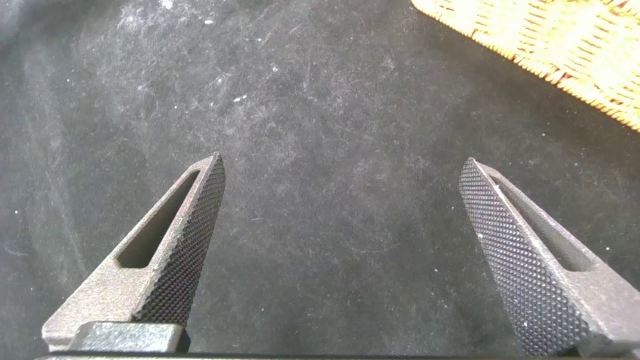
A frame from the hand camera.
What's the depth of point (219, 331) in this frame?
8.3 inches.
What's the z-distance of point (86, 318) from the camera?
2.9 inches.
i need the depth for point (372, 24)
9.7 inches.
